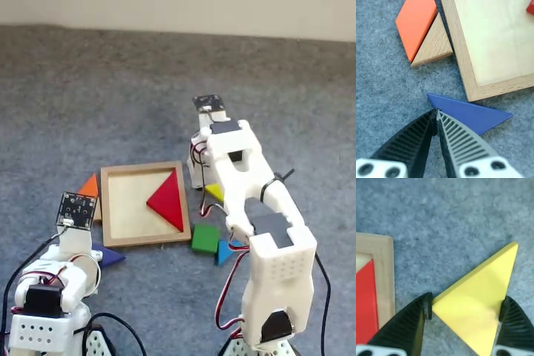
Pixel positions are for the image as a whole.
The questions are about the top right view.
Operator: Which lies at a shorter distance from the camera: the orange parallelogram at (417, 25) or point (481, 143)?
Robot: Point (481, 143).
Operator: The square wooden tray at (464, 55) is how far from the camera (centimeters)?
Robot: About 12.6 centimetres.
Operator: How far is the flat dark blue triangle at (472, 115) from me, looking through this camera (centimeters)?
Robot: About 12.1 centimetres.
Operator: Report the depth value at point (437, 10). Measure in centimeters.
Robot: About 13.8 centimetres.
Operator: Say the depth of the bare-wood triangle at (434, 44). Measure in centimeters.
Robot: About 12.8 centimetres.
